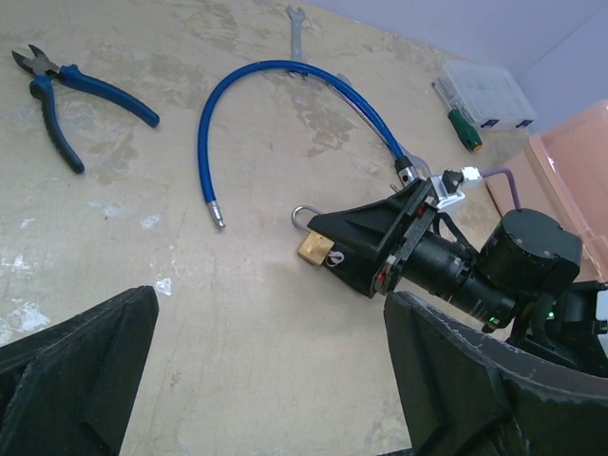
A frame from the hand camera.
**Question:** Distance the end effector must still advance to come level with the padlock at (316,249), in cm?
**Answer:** around 21.7 cm

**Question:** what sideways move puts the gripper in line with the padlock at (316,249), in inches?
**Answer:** 1.5 in to the right

